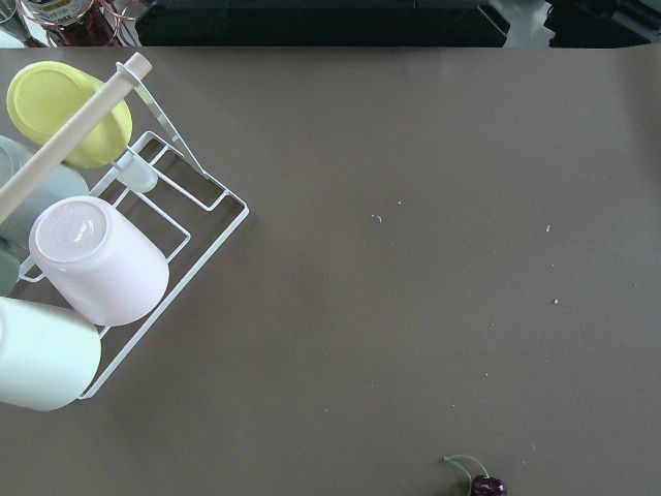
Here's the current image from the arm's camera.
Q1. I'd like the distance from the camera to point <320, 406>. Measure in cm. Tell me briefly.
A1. From where the picture was taken, point <320, 406> is about 42.8 cm away.

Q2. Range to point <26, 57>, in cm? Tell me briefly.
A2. The camera sees point <26, 57> at a depth of 50.9 cm.

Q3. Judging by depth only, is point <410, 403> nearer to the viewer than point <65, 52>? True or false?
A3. True.

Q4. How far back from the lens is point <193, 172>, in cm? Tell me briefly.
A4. In this image, the depth of point <193, 172> is roughly 47.9 cm.

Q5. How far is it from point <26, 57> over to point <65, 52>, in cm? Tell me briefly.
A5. Between point <26, 57> and point <65, 52>, the distance is 4.2 cm.

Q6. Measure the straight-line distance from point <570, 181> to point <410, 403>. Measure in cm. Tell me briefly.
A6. The Euclidean distance from point <570, 181> to point <410, 403> measures 27.1 cm.

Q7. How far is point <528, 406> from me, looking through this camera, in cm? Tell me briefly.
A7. From the viewpoint of this photo, point <528, 406> is 43.0 cm away.

